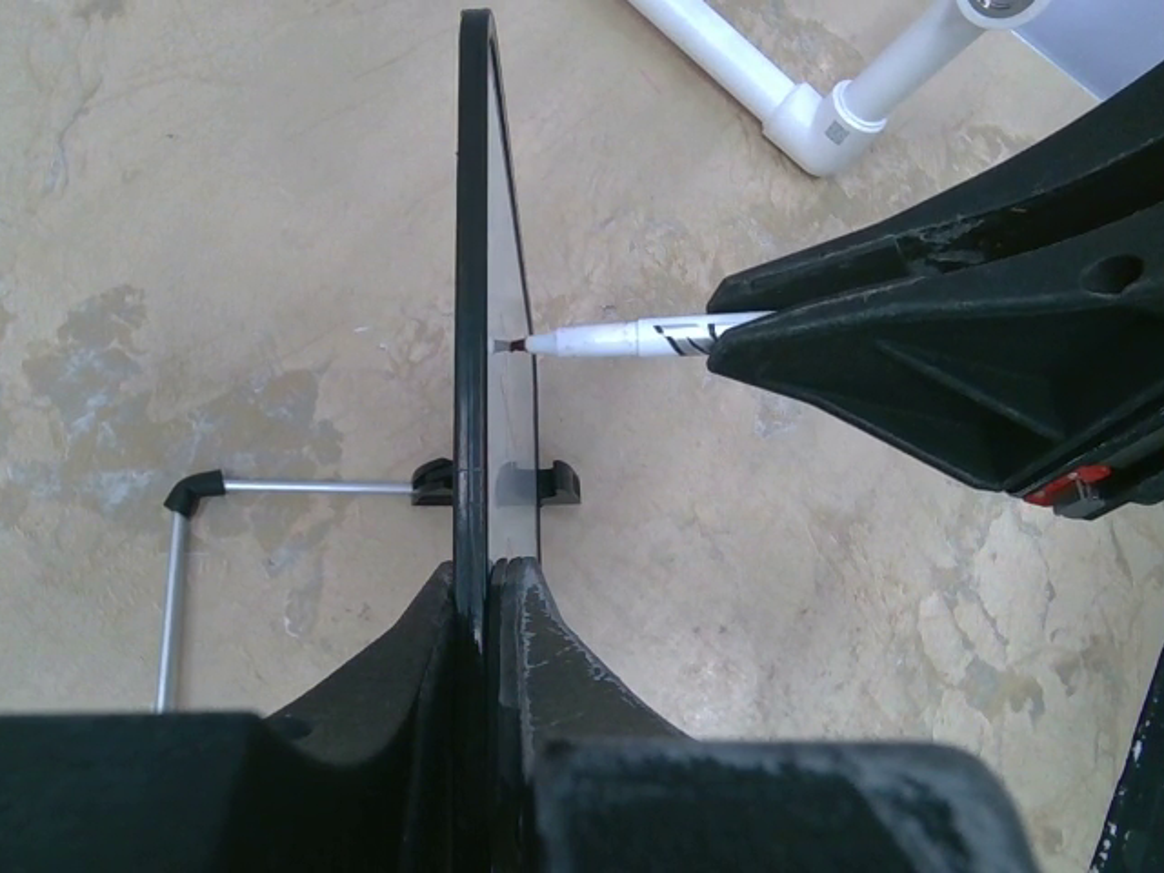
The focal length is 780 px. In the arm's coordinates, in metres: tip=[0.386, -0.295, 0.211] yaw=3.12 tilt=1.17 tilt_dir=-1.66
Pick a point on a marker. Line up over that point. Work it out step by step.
Marker: pixel (653, 337)
Where the gripper would land: (429, 645)
Offset right in the image: about 0.042 m
Offset up in the image: about 0.063 m
Image right, in the arm's axes = (cos(yaw), sin(yaw)) = (cos(3.12), sin(3.12)) = (-1.000, 0.022)
Image up, in the arm's axes = (-sin(yaw), cos(yaw)) = (-0.022, -1.000)
Move = offset right * image right + offset up * image up = 0.042 * (-1.000, 0.022) + 0.063 * (-0.022, -1.000) = (-0.043, -0.062) m
Goal = tip + move = (0.386, -0.295) + (-0.043, -0.062) = (0.343, -0.357) m
Length of the move = sqrt((-0.043)^2 + (-0.062)^2) = 0.075 m
Lined up to begin with (within 0.02 m)? 0.075 >= 0.02, so no
